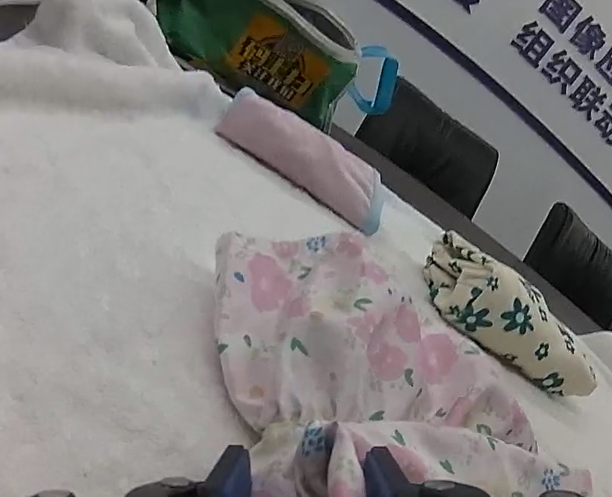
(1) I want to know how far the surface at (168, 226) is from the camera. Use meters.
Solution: 0.287 meters
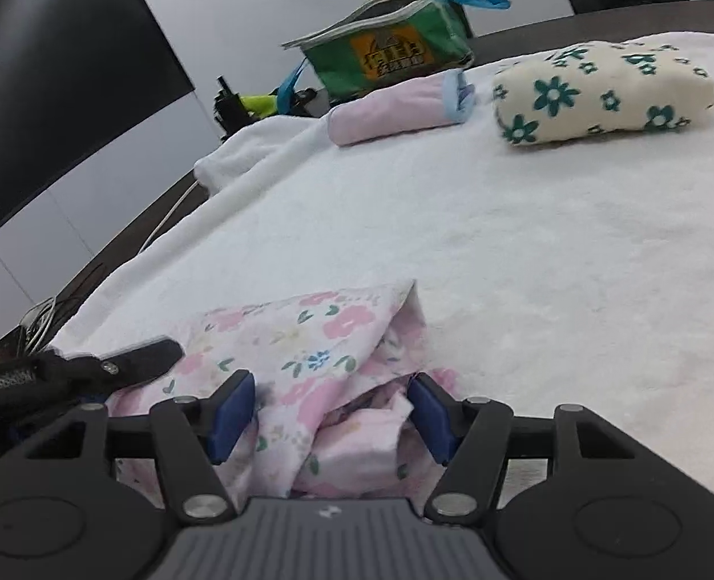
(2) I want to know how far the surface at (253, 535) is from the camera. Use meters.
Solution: 0.051 meters
